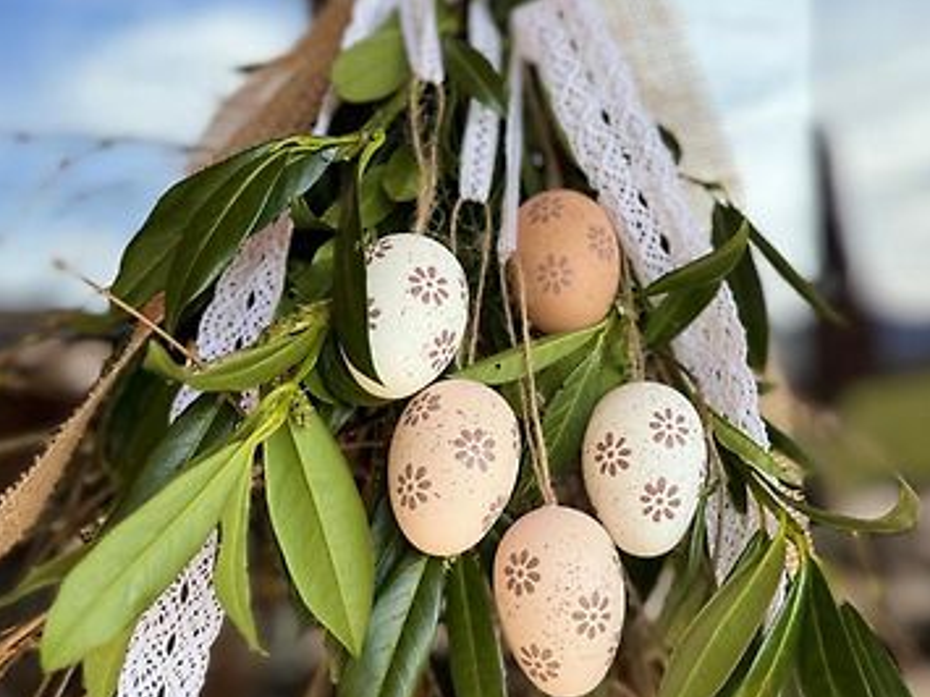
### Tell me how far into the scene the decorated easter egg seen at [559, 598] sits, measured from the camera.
66.2 centimeters

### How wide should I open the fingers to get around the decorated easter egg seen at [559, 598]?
3.7 centimeters

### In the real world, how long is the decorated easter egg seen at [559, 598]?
5.5 centimeters

